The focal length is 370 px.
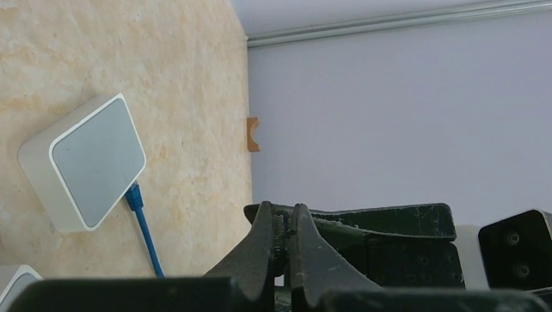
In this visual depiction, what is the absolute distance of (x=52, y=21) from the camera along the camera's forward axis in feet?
0.890

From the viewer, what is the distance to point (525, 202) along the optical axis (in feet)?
2.541

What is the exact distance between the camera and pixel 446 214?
0.206 meters

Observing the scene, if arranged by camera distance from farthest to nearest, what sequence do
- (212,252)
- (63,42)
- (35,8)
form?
1. (212,252)
2. (63,42)
3. (35,8)

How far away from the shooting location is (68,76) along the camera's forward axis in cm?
28.2

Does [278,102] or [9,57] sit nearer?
[9,57]

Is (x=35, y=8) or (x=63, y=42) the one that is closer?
(x=35, y=8)

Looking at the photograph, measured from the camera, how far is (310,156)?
0.887m

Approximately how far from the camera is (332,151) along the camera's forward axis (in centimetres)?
88.3

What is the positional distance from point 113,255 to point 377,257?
22.4cm

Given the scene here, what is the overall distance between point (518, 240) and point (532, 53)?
0.861 metres

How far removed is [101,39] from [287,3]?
62.4cm

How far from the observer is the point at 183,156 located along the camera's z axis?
48.1 centimetres

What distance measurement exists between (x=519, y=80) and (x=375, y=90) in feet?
1.085

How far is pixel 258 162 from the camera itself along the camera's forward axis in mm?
903

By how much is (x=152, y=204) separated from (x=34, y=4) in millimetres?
204

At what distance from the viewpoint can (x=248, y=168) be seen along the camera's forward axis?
0.835 metres

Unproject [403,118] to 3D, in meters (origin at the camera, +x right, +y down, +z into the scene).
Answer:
(0.303, -0.089, 0.875)

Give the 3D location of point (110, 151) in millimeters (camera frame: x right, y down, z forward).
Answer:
(-127, -3, 289)

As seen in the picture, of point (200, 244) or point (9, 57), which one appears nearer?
point (9, 57)

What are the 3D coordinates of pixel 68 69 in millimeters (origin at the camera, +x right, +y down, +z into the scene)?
(-156, -65, 283)

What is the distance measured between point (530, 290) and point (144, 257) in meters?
0.316

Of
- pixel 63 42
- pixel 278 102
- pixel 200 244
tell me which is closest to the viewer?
pixel 63 42
